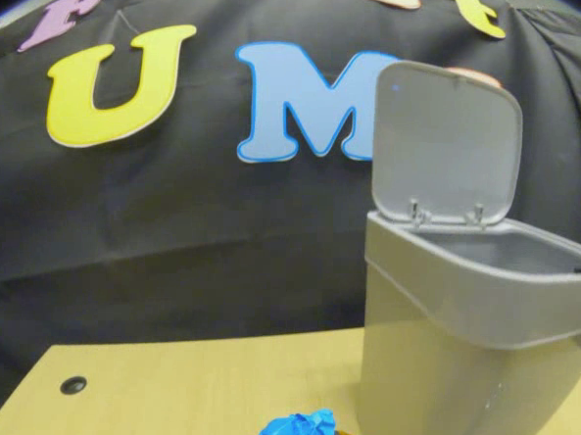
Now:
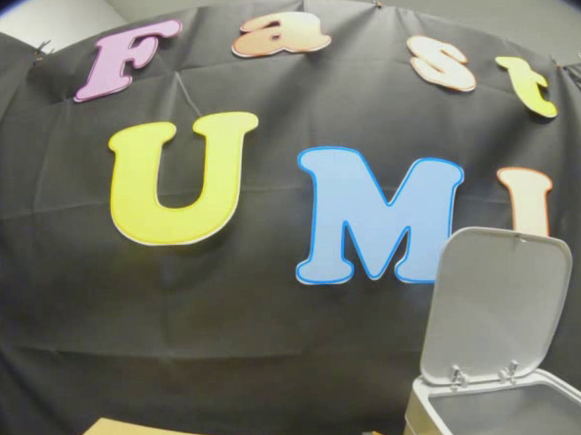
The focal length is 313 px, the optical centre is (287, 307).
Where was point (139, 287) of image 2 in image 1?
[77, 192]
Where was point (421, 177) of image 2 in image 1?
[364, 66]
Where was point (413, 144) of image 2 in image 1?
[355, 42]
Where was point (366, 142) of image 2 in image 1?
[307, 39]
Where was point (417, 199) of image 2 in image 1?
[361, 83]
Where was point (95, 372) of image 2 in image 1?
[40, 296]
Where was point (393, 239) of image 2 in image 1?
[337, 118]
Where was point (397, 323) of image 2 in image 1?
[350, 201]
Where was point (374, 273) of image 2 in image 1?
[320, 150]
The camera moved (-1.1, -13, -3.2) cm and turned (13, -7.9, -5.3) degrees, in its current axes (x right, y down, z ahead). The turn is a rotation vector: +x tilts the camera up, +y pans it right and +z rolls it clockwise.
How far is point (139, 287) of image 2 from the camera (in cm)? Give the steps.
Same point in image 1: (77, 192)
Lens distortion: too large to triangulate
Depth by eye ~ 63.7 cm
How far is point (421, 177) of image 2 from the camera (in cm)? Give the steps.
Same point in image 1: (364, 66)
Lens distortion: too large to triangulate
Depth by eye ~ 60.4 cm
